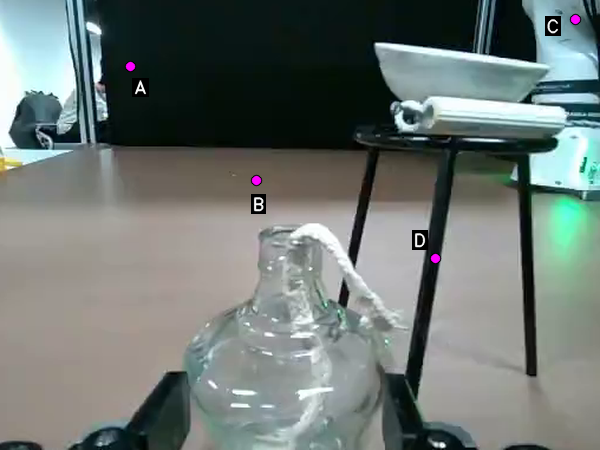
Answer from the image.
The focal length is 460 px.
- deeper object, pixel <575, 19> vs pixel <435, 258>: Pixel <575, 19>
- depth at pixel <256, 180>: 84.0 centimetres
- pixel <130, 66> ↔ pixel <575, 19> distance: 109.1 centimetres
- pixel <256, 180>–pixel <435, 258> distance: 68.4 centimetres
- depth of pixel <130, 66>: 130.7 centimetres
